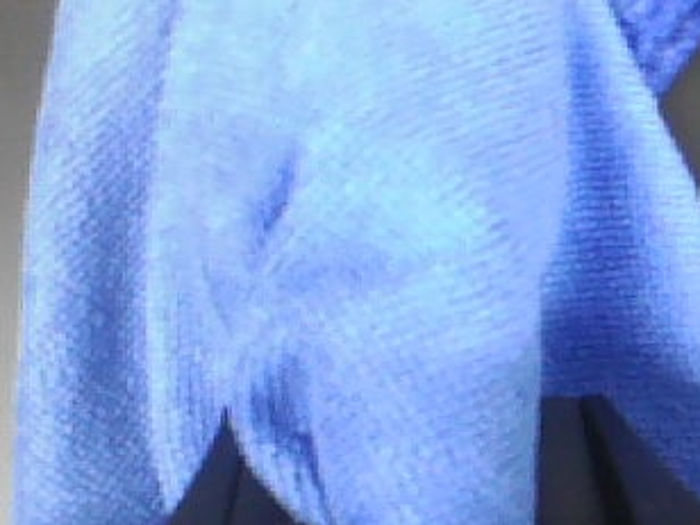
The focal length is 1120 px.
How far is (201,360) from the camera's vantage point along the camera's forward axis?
0.138 metres

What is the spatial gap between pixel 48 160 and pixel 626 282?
0.083 m

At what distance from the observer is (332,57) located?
4.82 inches

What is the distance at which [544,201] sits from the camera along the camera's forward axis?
121mm

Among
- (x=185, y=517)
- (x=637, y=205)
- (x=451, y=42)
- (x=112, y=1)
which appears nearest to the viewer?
(x=185, y=517)

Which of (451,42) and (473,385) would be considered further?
(451,42)

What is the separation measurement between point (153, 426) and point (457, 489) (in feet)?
0.221

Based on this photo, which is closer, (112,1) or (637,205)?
(637,205)

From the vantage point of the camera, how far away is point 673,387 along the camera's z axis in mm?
132

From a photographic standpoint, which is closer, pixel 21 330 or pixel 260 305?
pixel 260 305

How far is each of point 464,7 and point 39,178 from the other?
0.232 ft

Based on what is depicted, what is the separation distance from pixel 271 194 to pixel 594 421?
1.61 inches

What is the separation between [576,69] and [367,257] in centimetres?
4.7

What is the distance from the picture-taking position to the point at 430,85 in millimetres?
117

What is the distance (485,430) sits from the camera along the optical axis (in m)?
0.094

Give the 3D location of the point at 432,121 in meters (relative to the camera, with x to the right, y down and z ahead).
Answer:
(0.008, -0.015, 0.114)

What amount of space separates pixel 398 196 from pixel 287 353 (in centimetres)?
1.9

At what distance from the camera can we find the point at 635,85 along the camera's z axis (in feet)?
0.446

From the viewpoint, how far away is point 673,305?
134mm

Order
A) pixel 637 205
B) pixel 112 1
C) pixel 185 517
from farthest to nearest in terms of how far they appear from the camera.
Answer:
1. pixel 112 1
2. pixel 637 205
3. pixel 185 517

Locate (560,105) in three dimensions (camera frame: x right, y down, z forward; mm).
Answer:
(24, -18, 126)

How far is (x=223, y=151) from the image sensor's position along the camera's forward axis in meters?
0.129

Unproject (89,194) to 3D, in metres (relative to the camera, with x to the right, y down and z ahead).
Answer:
(-0.038, -0.010, 0.165)
